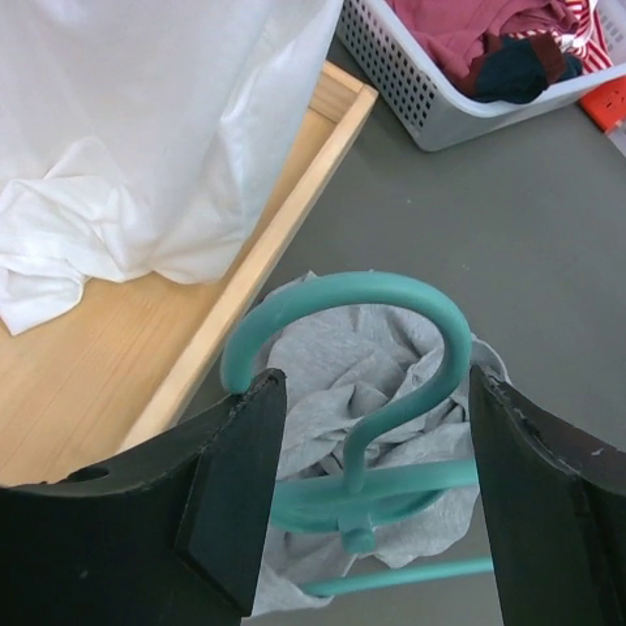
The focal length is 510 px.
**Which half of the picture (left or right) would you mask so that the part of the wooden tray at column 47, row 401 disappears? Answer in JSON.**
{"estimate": "left"}

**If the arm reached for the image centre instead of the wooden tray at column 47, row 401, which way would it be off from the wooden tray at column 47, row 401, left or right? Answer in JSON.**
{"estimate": "right"}

